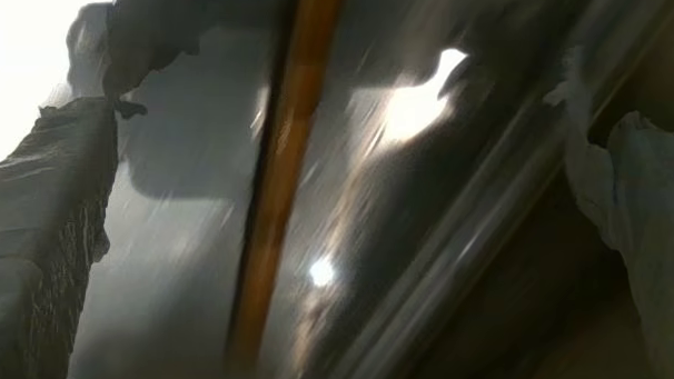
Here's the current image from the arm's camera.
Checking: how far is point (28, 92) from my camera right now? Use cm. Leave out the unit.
14.8

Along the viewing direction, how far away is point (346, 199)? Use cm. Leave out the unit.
17.2

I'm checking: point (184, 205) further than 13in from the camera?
No.

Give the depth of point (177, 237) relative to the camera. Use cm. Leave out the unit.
17.1

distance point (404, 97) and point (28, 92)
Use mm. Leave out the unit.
81

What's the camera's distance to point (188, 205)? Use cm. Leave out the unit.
16.7

